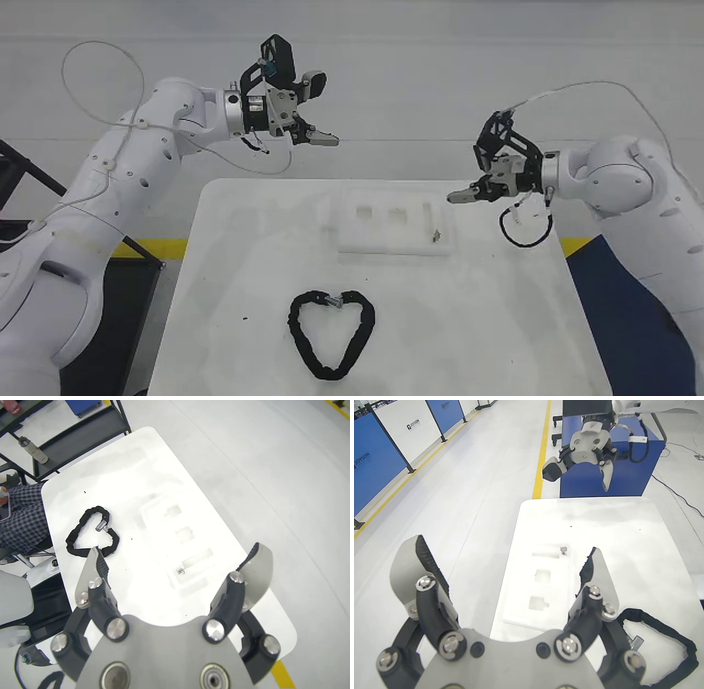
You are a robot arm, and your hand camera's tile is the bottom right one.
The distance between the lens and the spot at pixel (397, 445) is 233.2 centimetres.
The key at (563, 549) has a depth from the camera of 56.5 centimetres.
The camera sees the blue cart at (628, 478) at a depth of 73.7 centimetres.
